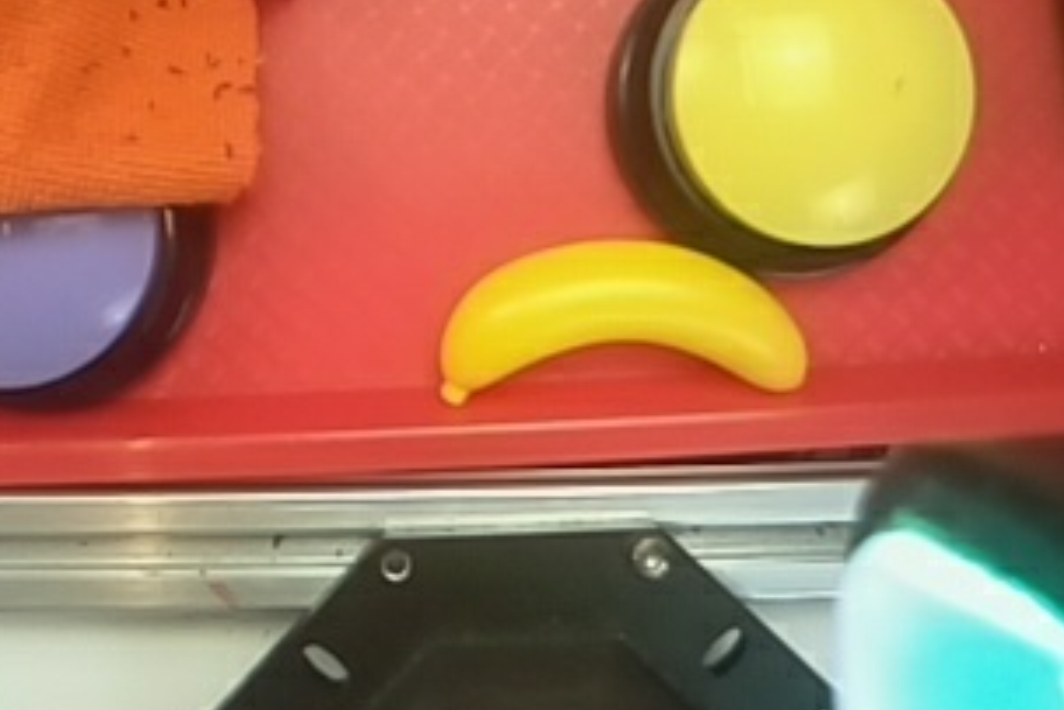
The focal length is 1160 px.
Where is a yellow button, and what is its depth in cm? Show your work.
Location: (817, 78)
Opposite edges: (670, 92), (974, 92)
Span in the image = 974 - 670 = 304 px
Actual span ~ 7.1 cm
Depth = focal length * actual span / span in the image = 1160 * 7.1 / 304 = 27.1 cm
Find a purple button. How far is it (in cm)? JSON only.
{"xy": [1, 306], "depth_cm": 25.9}
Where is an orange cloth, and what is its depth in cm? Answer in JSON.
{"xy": [8, 47], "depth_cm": 23.3}
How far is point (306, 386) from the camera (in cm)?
29.0
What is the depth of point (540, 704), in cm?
22.3
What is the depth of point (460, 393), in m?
0.284
